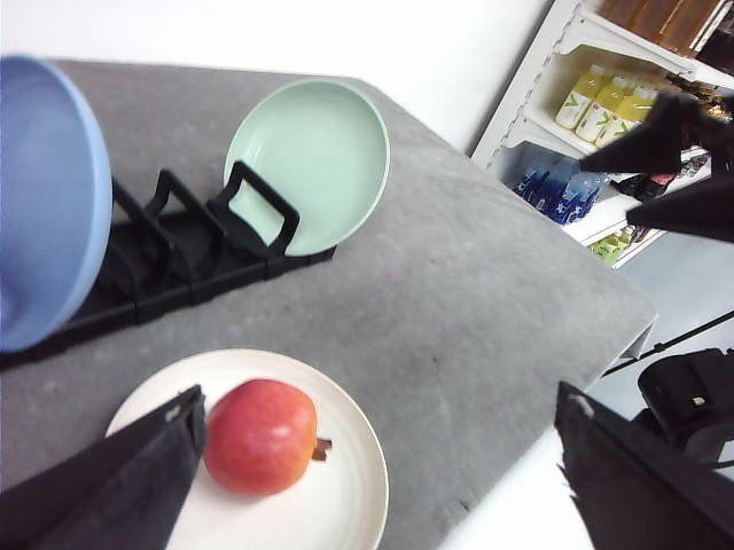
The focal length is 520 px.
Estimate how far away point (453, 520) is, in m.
0.432
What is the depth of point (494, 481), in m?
0.478
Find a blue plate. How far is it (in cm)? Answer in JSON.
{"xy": [54, 163], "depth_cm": 37.6}
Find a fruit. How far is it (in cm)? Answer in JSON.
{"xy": [264, 441], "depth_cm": 33.0}
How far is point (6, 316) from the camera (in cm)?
38.4
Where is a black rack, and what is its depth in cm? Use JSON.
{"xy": [166, 262], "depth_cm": 44.5}
